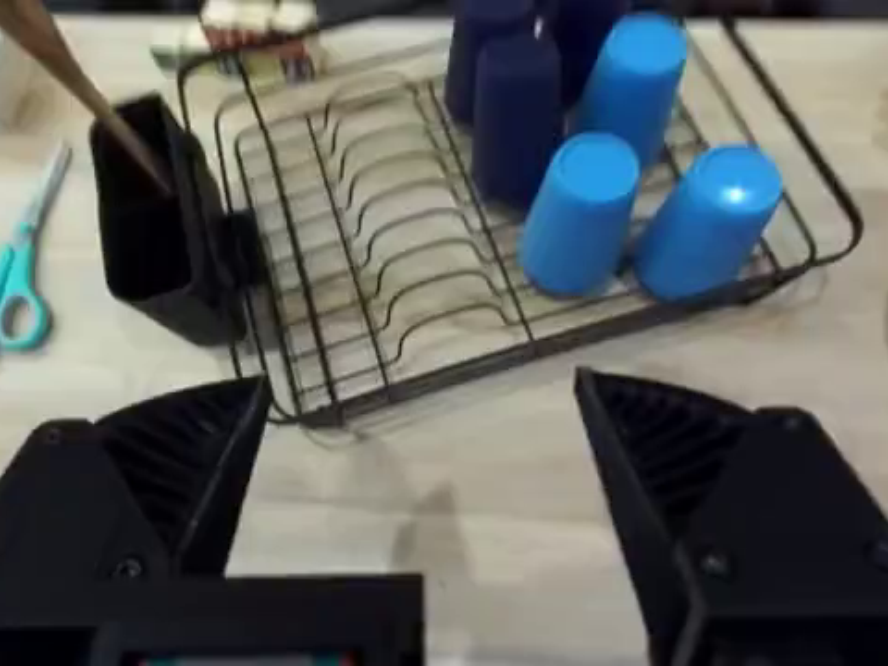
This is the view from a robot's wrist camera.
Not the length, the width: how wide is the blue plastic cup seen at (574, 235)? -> 6.1 cm.
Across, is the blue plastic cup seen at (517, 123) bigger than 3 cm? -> Yes.
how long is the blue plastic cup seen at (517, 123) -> 12.1 cm.
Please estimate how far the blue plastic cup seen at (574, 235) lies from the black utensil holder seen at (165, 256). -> 28.2 cm.
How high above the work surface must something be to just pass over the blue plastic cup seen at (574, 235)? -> 12.5 cm.
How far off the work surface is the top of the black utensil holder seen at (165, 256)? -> 12.8 cm.
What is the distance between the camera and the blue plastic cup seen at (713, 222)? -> 40.7 cm.
